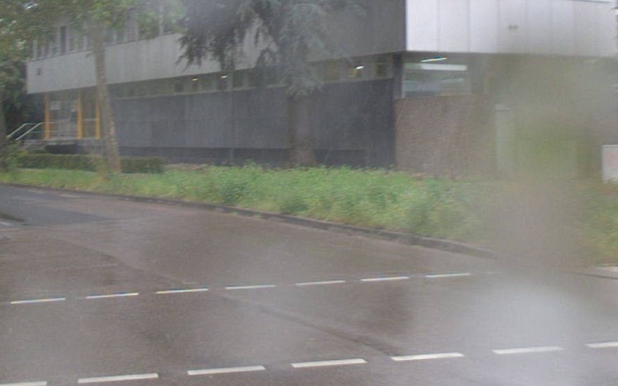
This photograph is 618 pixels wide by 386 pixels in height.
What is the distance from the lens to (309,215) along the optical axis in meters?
18.1

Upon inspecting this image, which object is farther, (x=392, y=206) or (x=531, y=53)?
(x=531, y=53)

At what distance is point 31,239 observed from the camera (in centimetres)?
698

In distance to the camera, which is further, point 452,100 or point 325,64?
point 325,64

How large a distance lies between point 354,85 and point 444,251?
83.1 ft

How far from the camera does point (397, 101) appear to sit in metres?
36.3

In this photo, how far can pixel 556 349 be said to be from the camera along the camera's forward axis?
312 inches

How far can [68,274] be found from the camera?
6970 mm

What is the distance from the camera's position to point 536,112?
32.3 meters

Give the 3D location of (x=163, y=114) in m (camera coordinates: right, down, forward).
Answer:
(-6.84, -3.57, 53.14)

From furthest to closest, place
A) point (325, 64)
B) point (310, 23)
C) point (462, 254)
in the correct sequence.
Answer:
1. point (325, 64)
2. point (310, 23)
3. point (462, 254)

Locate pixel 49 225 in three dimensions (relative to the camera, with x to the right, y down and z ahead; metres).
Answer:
(-1.58, 0.19, 7.00)

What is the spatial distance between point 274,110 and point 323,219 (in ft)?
86.2

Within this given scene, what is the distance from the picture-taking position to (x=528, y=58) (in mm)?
42794

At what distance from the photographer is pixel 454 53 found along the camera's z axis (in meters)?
37.5

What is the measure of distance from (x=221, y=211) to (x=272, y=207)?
156 cm

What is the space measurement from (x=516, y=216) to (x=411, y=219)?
1849 millimetres

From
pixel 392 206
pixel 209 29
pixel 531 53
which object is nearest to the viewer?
pixel 392 206

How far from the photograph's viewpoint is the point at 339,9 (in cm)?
3336

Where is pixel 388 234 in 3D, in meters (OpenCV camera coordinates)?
(1.11, 0.55, 15.48)

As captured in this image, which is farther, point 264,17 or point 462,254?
point 264,17

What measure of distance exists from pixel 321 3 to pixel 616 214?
20.2m

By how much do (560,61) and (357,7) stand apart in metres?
11.0
